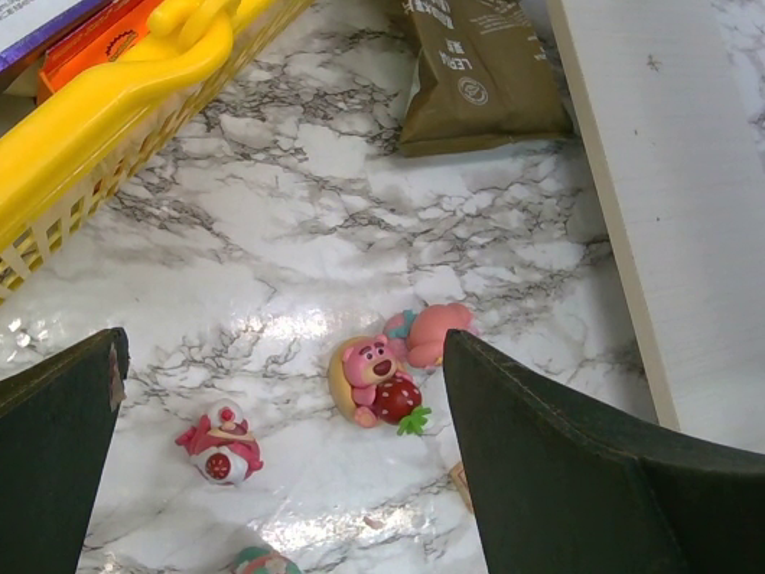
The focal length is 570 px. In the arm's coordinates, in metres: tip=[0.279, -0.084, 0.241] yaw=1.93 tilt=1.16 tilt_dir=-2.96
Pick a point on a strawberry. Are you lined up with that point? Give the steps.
Strawberry: at (396, 401)
Going straight down, the gripper lands at: (167, 388)
Offset right in the image ≈ 0.134 m
Offset up in the image ≈ -0.008 m
Image right, in the arm's axes = (cos(yaw), sin(yaw)) = (cos(1.93), sin(1.93)) = (-0.352, 0.936)
Image up, in the arm's axes = (-sin(yaw), cos(yaw)) = (-0.936, -0.352)
Move = offset right * image right + offset up * image up = 0.134 * (-0.352, 0.936) + (-0.008) * (-0.936, -0.352) = (-0.040, 0.128) m
Target = tip + move = (0.279, -0.084) + (-0.040, 0.128) = (0.239, 0.044) m
Distance to move = sqrt((-0.040)^2 + 0.128^2) = 0.134 m
Lined up (within 0.02 m)? 0.134 >= 0.02, so no
